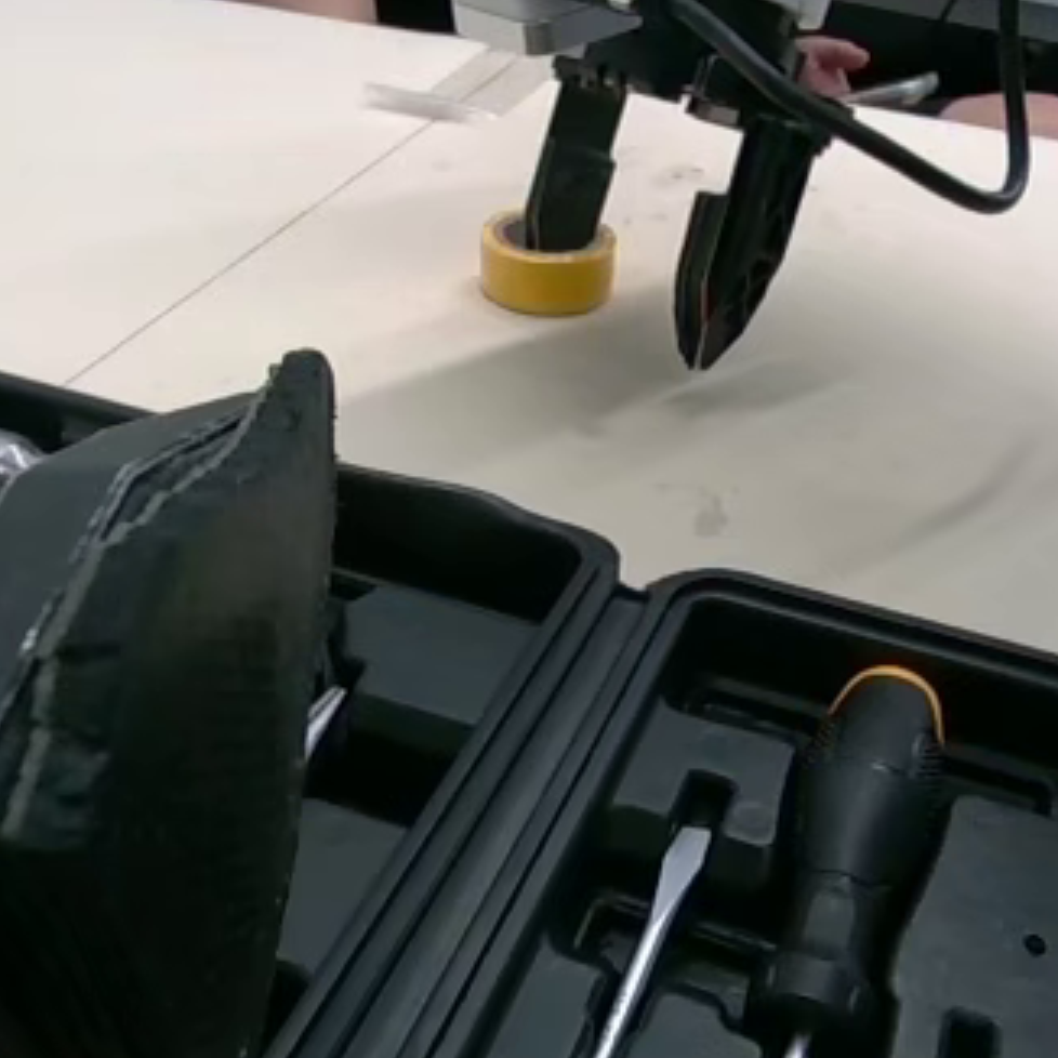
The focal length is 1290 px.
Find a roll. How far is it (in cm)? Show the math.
Position in the image: (540, 264)
Opposite edges: (481, 257), (612, 277)
Size in the image = √((612 - 481)² + (277 - 257)²) = 133 px
True size ≈ 4.8 cm
Distance = focal length × true size / size in the image = 1290 × 4.8 / 133 = 46.6 cm
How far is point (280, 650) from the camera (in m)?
0.081
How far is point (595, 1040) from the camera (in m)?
0.196
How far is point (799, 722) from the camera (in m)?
0.273
